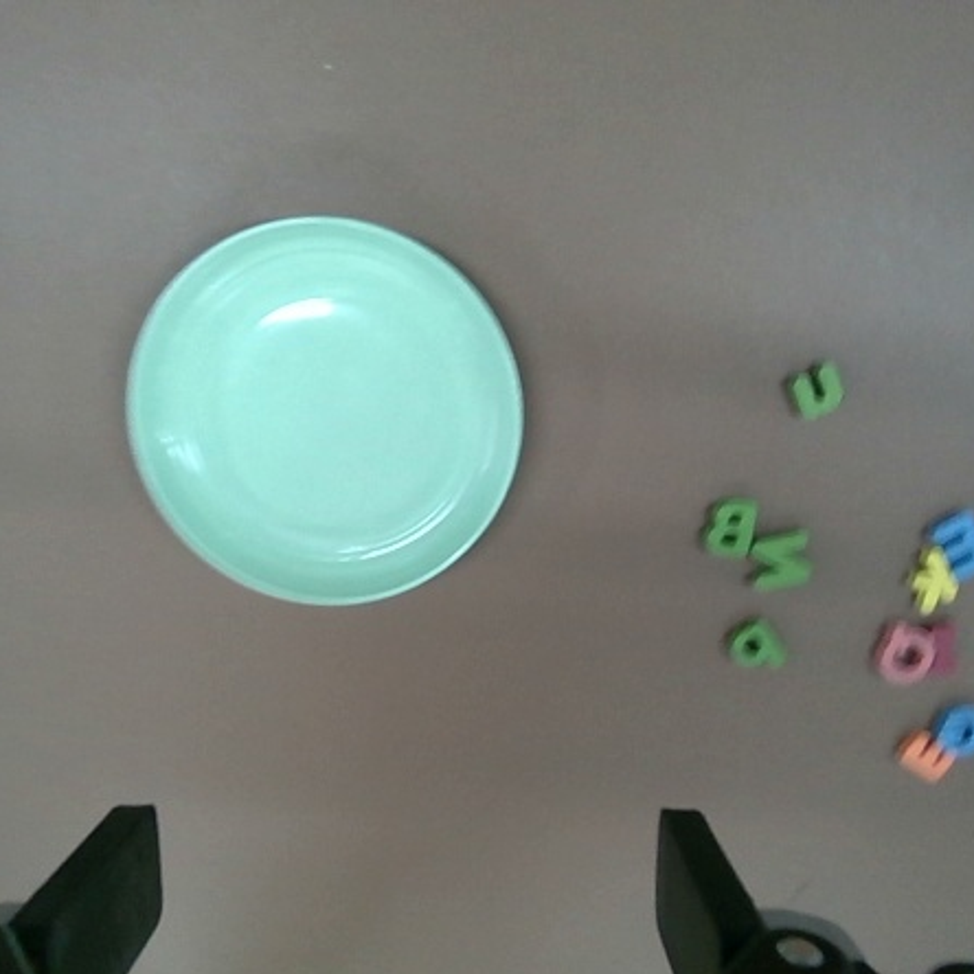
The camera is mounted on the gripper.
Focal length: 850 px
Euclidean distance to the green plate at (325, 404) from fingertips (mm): 323
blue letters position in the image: (966, 549)
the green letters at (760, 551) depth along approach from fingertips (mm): 322
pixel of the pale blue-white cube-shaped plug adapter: pale blue-white cube-shaped plug adapter not found
